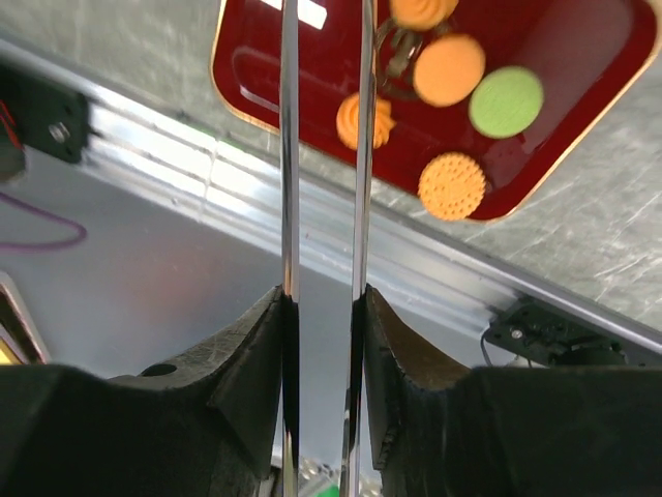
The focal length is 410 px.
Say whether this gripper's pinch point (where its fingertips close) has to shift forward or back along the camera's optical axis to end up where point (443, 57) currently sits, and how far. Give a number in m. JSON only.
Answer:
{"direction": "forward", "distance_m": 0.103}

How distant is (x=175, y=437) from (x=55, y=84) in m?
0.359

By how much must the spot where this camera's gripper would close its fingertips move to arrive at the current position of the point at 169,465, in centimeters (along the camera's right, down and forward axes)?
(-1.8, 1.1, -9.5)

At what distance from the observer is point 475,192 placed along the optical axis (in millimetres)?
296

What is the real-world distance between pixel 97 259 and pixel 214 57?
28.4 cm

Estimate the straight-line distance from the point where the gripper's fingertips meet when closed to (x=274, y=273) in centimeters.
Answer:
26.7

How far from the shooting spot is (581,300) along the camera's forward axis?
0.376m

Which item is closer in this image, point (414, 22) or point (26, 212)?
point (414, 22)

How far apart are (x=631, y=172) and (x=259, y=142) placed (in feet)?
0.913

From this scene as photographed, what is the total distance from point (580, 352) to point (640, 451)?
0.421 meters

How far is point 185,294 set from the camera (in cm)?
45.0

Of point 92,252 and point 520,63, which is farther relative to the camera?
point 92,252

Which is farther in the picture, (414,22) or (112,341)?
(112,341)

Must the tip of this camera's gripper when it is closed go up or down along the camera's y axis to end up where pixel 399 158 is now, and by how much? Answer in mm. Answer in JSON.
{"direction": "up", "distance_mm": 84}

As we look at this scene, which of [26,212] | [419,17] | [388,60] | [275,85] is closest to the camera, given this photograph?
[419,17]

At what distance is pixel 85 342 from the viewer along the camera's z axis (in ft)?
1.813

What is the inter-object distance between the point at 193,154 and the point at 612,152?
12.55 inches

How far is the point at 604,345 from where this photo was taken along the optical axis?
38.5 centimetres

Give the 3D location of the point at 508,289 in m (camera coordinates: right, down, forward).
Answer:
(0.159, 0.040, 0.381)

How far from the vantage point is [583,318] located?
38.7cm

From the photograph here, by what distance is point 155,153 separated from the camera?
34.3 centimetres

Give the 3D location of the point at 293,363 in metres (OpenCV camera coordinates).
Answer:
(-0.014, 0.035, 0.122)

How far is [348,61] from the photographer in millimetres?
270

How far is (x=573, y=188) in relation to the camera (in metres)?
0.306

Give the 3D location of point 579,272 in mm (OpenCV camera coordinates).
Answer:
(212, 23, 354)

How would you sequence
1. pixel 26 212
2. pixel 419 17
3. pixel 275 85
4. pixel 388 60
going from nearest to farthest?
pixel 419 17
pixel 388 60
pixel 275 85
pixel 26 212

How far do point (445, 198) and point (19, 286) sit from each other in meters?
0.515
